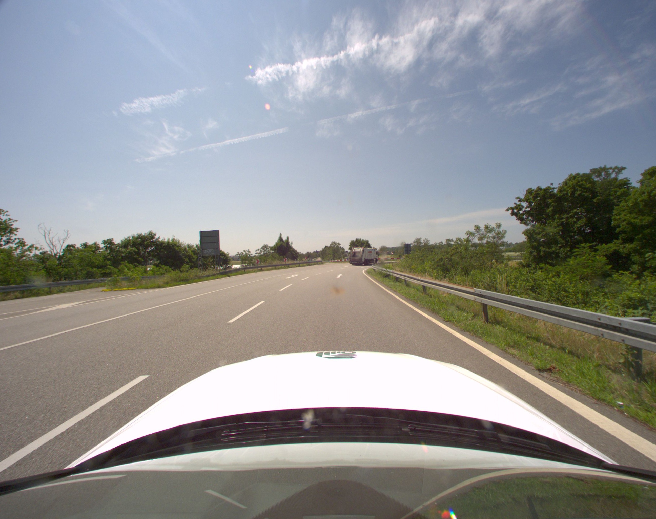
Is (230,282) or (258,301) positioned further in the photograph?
(230,282)

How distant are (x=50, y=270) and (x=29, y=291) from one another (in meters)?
6.54

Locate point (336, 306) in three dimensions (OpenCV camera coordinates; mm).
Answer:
(115, 1540, 7931)

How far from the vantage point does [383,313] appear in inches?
268

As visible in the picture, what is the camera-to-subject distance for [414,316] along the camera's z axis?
20.9 feet

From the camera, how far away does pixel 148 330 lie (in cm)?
543

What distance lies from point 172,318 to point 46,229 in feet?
80.4

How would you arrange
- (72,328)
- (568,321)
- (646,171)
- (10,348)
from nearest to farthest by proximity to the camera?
(568,321) → (10,348) → (72,328) → (646,171)

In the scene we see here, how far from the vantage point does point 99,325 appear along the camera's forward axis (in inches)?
235

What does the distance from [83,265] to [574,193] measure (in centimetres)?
5692

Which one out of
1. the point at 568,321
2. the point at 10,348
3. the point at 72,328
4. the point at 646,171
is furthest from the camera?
the point at 646,171

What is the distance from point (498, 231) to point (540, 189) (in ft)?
97.7

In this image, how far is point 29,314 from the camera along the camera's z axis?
26.6 feet

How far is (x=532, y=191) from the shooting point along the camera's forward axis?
120ft

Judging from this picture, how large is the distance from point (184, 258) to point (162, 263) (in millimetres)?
4238

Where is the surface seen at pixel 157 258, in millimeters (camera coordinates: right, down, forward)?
(-26578, -8, 37294)

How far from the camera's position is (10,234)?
18.5 meters

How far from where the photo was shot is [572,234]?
109 feet

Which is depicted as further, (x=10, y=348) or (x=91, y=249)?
(x=91, y=249)

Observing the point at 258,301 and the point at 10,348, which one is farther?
the point at 258,301

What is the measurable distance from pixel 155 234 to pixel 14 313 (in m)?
32.2

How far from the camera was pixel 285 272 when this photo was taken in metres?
28.4

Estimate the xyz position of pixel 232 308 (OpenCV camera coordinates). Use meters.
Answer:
(-3.12, 1.56, 7.66)
